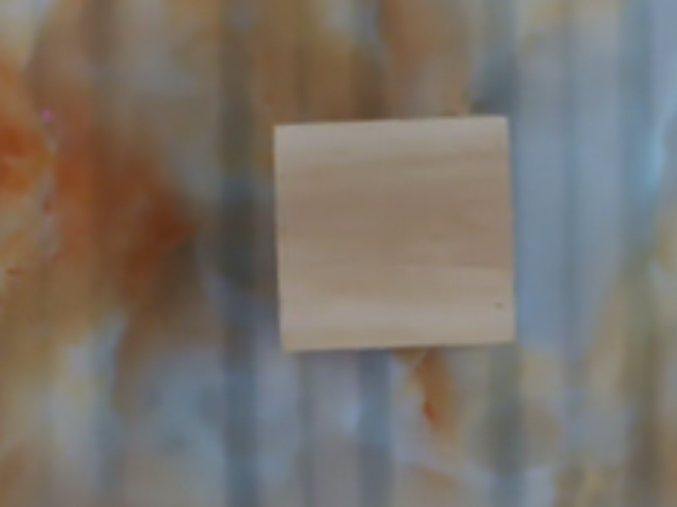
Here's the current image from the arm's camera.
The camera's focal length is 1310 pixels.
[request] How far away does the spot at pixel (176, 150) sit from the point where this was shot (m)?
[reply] 0.400 m
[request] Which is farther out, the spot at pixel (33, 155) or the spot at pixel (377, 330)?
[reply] The spot at pixel (33, 155)
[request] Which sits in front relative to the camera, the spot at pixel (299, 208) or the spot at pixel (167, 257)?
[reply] The spot at pixel (299, 208)
